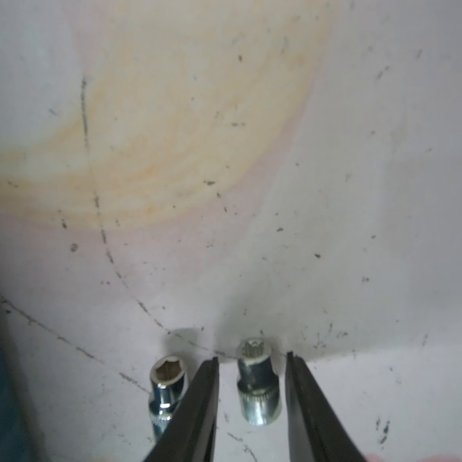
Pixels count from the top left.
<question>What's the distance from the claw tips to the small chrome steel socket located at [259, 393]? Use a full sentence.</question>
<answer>The separation between the fingertips and the small chrome steel socket located at [259, 393] measures 0.007 m.</answer>
